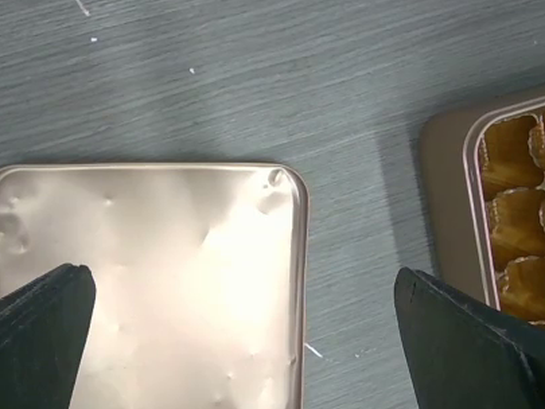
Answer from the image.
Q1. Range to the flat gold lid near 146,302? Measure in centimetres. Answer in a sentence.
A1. From the viewpoint of this photo, the flat gold lid near 146,302 is 31.3 centimetres away.

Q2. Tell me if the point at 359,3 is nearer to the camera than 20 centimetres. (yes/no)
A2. no

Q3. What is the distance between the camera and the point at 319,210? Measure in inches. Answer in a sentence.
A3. The point at 319,210 has a depth from the camera of 13.0 inches.

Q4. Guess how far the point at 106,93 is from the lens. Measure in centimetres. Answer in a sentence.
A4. The depth of the point at 106,93 is 29.1 centimetres.

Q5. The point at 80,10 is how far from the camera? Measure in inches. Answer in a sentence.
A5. The point at 80,10 has a depth from the camera of 11.1 inches.

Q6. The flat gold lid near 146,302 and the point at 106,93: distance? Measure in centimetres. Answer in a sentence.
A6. As the crow flies, the flat gold lid near 146,302 to the point at 106,93 is 12.3 centimetres.

